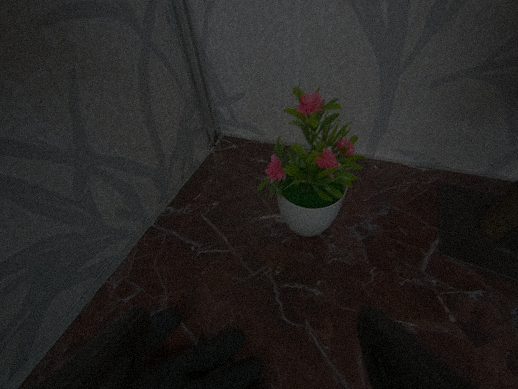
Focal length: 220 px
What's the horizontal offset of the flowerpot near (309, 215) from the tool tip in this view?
Right by 0.072 m.
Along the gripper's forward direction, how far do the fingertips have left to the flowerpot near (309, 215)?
0.173 m.
